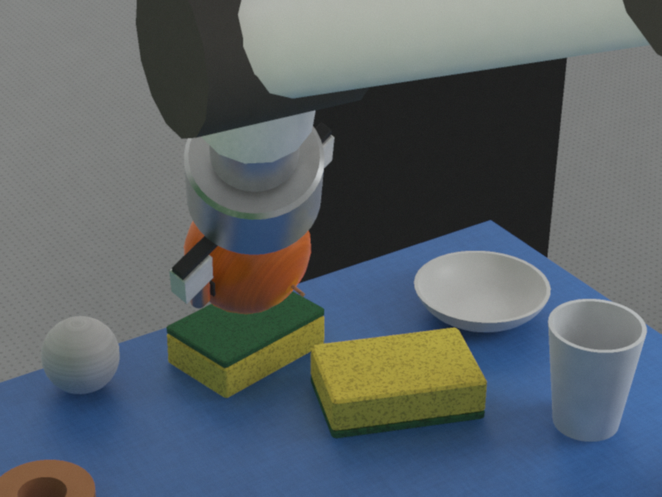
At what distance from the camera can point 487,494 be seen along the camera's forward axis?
1.014 m

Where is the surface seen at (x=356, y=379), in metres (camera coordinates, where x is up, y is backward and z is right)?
(-0.093, -1.070, 0.018)

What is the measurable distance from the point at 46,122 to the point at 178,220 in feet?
1.974

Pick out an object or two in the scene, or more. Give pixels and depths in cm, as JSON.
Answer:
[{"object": "bowl", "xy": [482, 290], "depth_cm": 123.0}]

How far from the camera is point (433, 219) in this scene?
8.872 ft

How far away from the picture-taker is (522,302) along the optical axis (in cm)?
121.0

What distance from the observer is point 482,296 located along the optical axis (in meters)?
1.221

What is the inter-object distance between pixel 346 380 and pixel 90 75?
9.702 feet

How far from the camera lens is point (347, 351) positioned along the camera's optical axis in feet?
3.610

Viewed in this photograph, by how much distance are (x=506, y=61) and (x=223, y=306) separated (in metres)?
0.398

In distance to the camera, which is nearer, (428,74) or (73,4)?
(428,74)

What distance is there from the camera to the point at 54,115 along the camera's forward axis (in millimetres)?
3699

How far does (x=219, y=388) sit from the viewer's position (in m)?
1.102

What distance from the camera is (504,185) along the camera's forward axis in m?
2.768

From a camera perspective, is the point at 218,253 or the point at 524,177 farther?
the point at 524,177

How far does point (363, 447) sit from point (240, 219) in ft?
0.895

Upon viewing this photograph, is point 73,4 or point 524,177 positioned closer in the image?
point 524,177

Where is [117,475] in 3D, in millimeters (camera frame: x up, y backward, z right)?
(-154, -1027, -146)
